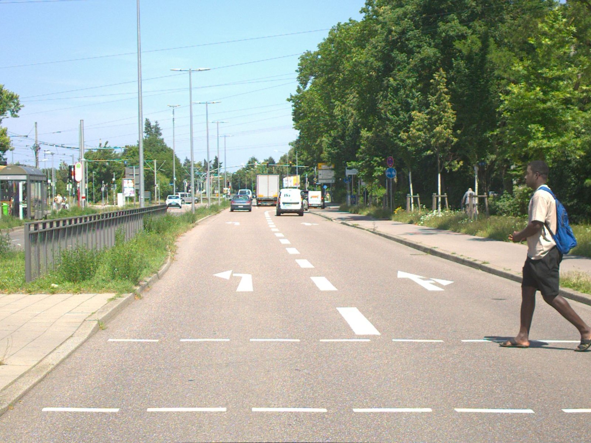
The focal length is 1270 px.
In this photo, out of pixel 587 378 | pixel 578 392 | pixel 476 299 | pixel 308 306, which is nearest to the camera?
pixel 578 392

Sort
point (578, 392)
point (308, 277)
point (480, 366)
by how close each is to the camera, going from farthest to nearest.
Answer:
1. point (308, 277)
2. point (480, 366)
3. point (578, 392)

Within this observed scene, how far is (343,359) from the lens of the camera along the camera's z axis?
11.5m

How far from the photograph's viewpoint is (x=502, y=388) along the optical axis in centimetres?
983

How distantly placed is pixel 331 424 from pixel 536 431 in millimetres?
1310

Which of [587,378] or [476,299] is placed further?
[476,299]

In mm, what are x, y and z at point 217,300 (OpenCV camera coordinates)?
(-1097, 1090, 17635)

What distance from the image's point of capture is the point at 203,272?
23463mm

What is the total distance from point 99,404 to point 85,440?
1246 mm

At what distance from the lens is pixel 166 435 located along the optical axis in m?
7.87

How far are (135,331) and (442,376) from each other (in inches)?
169

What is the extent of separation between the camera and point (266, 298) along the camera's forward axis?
1786 cm

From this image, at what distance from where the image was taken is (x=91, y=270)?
59.7 ft

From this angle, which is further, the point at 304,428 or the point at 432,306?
the point at 432,306

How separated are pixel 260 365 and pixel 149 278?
7.96 m

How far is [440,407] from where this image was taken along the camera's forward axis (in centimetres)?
892

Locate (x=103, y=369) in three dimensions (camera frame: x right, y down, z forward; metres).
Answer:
(-1.61, 1.24, 10.61)

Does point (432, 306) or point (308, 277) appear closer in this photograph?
point (432, 306)

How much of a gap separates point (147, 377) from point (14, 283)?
810 cm

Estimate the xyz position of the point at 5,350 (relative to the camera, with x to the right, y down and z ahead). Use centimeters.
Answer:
(-262, 116, 1138)

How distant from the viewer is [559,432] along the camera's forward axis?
8082mm

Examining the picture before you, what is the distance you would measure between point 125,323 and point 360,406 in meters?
5.94

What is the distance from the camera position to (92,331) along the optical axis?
42.4 feet
